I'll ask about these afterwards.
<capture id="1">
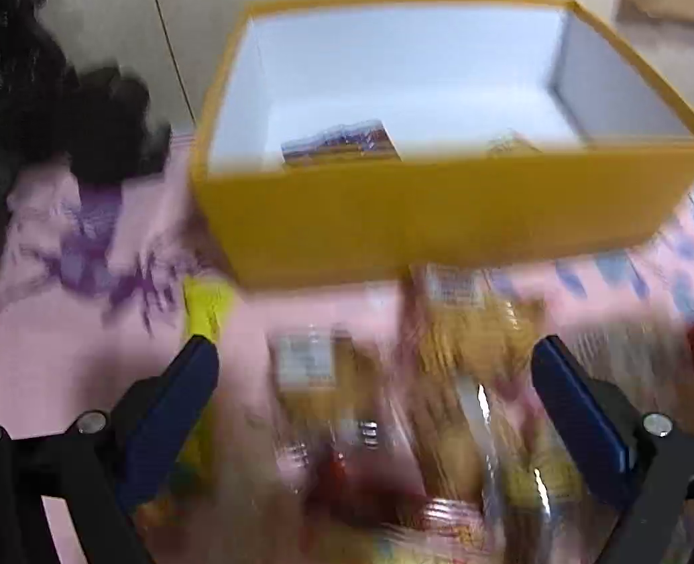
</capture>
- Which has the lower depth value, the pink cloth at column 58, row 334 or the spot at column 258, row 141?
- The pink cloth at column 58, row 334
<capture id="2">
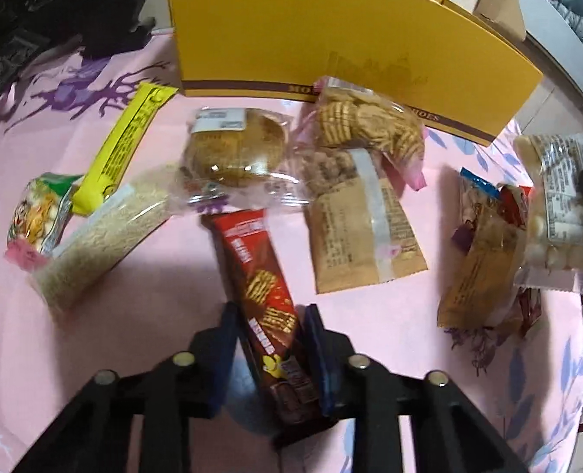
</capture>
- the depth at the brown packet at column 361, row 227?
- 0.139 meters
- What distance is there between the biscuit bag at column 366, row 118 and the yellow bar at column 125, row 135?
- 0.158 meters
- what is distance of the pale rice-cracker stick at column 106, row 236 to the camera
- 0.111 meters
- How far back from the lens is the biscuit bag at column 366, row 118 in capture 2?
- 0.147 meters
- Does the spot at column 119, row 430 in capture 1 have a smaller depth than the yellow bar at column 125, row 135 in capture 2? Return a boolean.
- True
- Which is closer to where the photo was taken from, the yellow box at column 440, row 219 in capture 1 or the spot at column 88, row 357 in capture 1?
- The yellow box at column 440, row 219 in capture 1
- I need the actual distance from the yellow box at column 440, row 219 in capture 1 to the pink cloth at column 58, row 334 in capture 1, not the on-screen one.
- 0.300 meters
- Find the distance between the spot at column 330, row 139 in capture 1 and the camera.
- 0.349 meters
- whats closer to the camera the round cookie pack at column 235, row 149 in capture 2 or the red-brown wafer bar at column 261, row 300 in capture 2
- The red-brown wafer bar
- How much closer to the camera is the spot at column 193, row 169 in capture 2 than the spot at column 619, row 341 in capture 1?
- 0.051 meters
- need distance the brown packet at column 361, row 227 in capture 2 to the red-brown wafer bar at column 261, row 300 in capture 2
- 0.065 meters
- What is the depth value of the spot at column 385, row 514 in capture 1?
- 0.186 meters
